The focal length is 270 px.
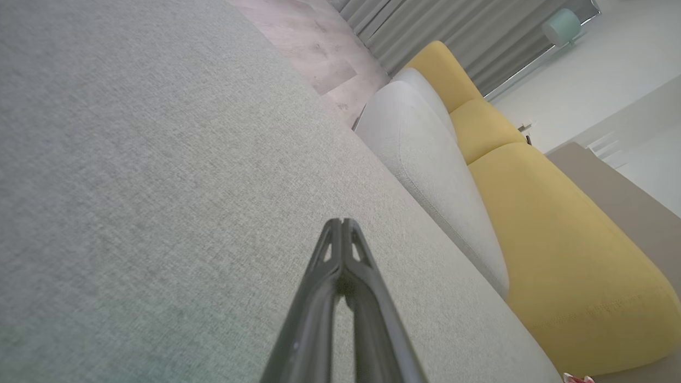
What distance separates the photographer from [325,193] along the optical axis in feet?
0.749

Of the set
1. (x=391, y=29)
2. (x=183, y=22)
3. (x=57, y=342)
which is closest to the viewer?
(x=57, y=342)

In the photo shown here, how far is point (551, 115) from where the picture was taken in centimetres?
195.2

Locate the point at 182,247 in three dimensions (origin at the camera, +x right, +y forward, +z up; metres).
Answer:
(-0.076, 0.126, -0.027)

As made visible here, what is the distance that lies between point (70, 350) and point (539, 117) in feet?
8.650

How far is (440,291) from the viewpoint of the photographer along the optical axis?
27.8 centimetres

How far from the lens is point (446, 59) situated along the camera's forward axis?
2524 millimetres

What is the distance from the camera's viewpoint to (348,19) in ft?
10.636

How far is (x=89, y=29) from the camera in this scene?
0.160m

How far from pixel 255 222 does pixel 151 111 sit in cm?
8.9

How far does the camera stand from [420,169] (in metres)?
0.651

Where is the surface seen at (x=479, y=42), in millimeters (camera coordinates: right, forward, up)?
(1582, 3058, 1687)

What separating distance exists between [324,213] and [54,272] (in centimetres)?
15.2

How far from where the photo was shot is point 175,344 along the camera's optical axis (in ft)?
0.343

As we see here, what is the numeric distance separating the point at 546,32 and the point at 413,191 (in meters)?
3.134

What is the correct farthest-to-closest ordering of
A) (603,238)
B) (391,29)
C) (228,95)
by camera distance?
(391,29) → (603,238) → (228,95)

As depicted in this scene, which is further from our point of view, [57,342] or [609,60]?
[609,60]

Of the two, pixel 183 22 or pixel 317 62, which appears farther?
pixel 317 62

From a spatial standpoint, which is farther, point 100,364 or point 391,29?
point 391,29

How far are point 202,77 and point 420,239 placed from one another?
273mm

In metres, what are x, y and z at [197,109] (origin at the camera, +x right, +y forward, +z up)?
(-0.097, 0.182, 0.055)

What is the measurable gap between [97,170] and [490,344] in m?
0.386

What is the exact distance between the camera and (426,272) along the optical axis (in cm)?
28.0
